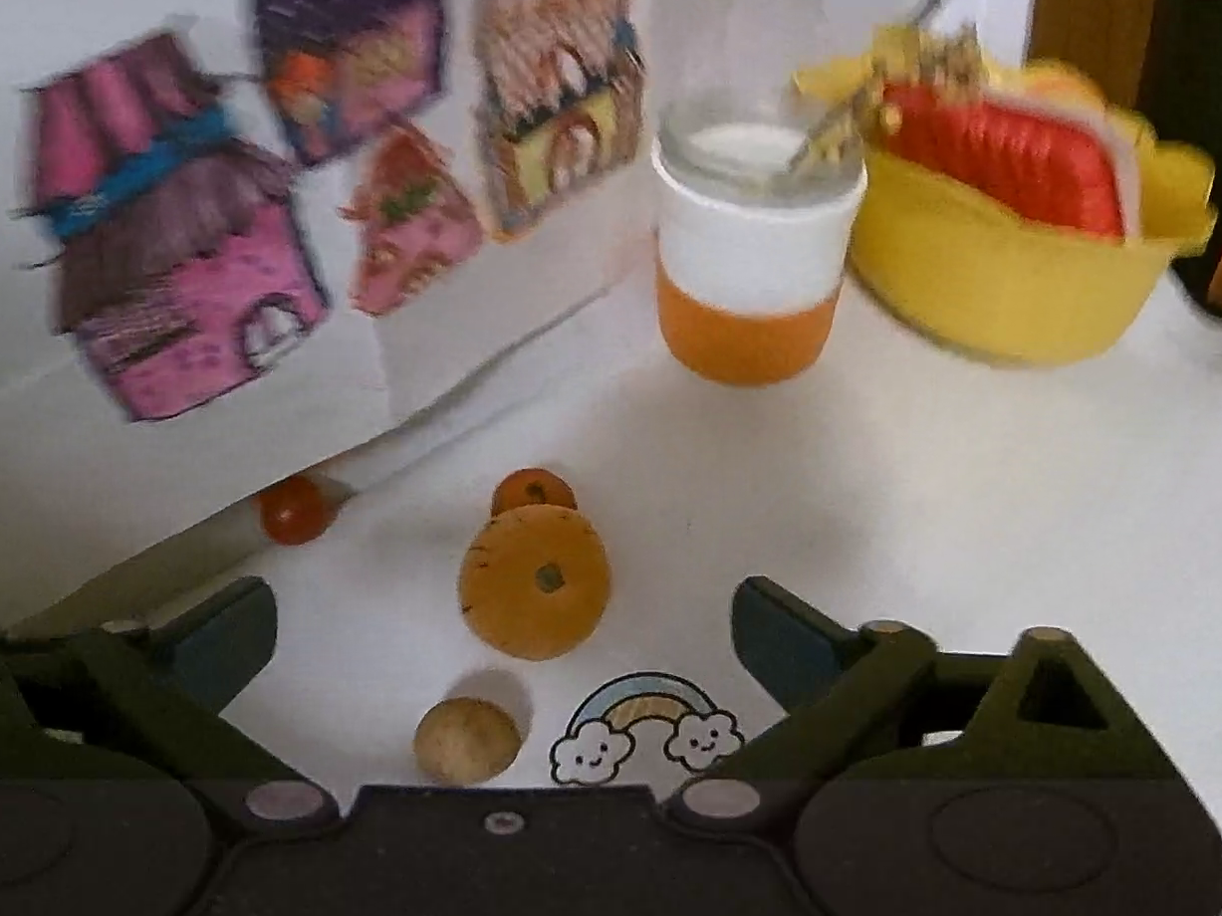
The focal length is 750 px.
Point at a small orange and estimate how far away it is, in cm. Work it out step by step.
Position in the image: (537, 575)
Endpoints: (534, 506), (534, 660)
Apparent size = 660 - 506 = 154 px
Actual size: about 4.6 cm
Depth = focal length * actual size / apparent size = 750 * 4.6 / 154 = 22.4 cm
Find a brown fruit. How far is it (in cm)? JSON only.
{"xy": [465, 742], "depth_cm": 19.0}
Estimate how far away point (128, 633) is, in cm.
8.9
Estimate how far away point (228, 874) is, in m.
0.045
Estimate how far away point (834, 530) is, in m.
0.248
